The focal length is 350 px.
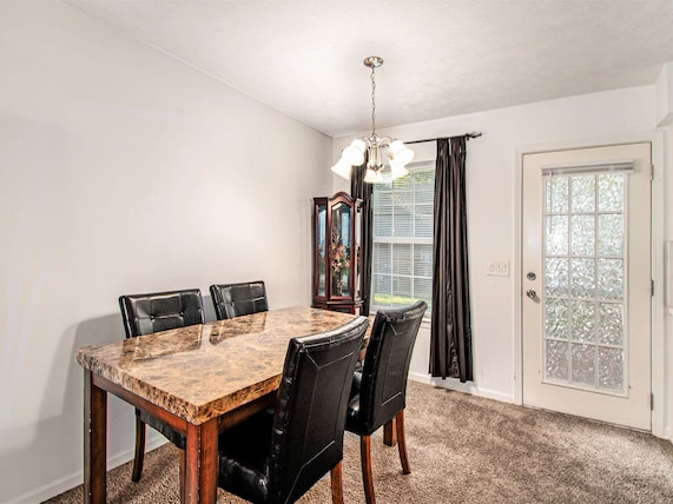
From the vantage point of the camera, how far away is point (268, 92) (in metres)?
2.89

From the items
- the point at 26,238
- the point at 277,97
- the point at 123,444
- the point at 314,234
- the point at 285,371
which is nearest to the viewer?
the point at 285,371

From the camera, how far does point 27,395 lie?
5.86ft

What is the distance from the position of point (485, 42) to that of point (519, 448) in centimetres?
260

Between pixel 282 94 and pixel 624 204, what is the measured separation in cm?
283

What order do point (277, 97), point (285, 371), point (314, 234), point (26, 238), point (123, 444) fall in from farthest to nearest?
point (314, 234), point (277, 97), point (123, 444), point (26, 238), point (285, 371)

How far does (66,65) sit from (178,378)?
1813 millimetres

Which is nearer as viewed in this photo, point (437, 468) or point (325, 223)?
point (437, 468)

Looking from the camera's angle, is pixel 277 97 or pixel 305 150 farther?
pixel 305 150

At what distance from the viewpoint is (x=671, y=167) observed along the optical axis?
2434 mm

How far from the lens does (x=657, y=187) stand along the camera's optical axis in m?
2.50

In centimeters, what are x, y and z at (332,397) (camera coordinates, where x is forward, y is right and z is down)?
(134, -1, 56)

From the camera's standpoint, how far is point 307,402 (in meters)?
1.21

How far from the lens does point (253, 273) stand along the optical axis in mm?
3046

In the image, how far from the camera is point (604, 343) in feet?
8.79

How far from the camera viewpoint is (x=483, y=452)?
88.2 inches

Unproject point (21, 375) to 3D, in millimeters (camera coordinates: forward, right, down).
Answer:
(1767, -1540, 604)

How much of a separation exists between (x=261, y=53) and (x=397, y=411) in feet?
7.73

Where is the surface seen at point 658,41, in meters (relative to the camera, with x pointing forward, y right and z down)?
(2.01, 1.90, -1.24)

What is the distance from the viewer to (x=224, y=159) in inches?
109

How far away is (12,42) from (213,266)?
1598mm

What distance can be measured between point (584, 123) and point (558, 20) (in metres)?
1.20
